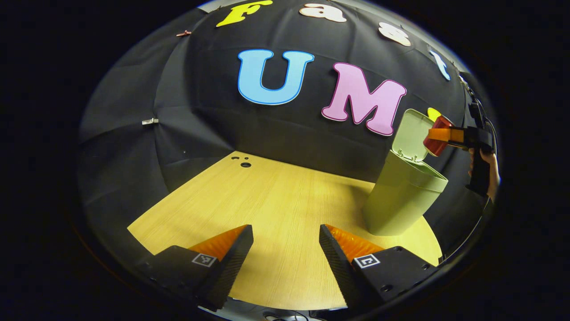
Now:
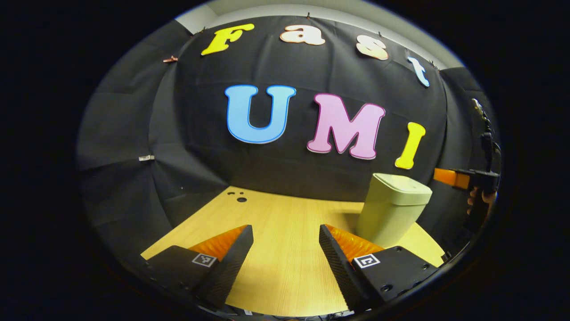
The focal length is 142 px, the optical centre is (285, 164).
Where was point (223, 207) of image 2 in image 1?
[225, 173]
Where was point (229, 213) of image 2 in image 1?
[230, 179]
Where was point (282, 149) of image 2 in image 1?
[294, 113]
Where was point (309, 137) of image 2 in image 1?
[325, 103]
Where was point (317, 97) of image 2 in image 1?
[336, 65]
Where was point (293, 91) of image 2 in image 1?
[311, 57]
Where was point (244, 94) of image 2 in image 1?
[258, 57]
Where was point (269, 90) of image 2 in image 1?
[285, 54]
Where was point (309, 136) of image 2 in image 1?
[324, 102]
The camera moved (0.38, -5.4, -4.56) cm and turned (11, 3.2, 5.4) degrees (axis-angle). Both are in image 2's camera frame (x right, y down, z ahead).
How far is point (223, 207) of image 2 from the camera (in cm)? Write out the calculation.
Match in image 1: (225, 173)
Lens distortion: too large to triangulate
Estimated depth ≈ 61.5 cm
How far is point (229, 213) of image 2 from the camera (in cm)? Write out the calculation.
Match in image 1: (230, 179)
Lens distortion: too large to triangulate
Estimated depth ≈ 58.1 cm
